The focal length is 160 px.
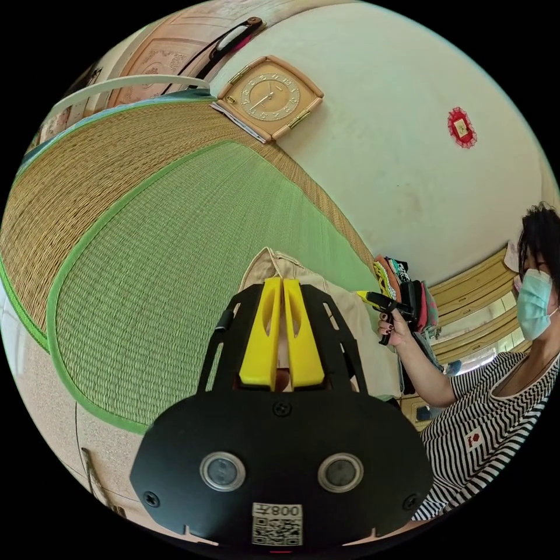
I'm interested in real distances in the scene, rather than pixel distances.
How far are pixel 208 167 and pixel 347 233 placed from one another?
1014mm

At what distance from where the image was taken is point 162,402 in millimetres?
173

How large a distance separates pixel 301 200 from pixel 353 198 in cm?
64.2

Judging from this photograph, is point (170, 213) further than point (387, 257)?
No

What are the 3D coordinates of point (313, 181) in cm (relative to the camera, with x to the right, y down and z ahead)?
(21.9, -75.9, 104.5)

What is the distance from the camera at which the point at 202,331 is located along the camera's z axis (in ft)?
0.896

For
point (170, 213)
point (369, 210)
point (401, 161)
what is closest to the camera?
point (170, 213)

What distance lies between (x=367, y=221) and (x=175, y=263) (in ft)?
4.820

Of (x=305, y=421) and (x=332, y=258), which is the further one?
(x=332, y=258)

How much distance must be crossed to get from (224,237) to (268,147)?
0.805 metres

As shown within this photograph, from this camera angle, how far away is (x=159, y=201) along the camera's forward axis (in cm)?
27.9

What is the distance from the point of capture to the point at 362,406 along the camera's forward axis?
4.6 centimetres

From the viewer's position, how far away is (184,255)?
294 millimetres

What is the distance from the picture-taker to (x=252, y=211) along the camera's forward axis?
1.593 feet

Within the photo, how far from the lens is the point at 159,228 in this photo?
26.8cm

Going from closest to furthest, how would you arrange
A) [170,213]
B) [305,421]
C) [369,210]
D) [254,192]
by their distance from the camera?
[305,421] < [170,213] < [254,192] < [369,210]

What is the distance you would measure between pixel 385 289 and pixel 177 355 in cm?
147.4

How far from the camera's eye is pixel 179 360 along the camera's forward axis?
22.4cm

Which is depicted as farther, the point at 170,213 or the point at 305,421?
the point at 170,213

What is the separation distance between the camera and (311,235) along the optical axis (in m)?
0.706

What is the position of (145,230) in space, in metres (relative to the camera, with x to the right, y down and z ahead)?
(-0.275, -0.111, 0.245)

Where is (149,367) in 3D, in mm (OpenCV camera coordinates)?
(-211, 128, 184)

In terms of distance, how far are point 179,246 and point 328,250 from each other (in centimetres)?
65.8
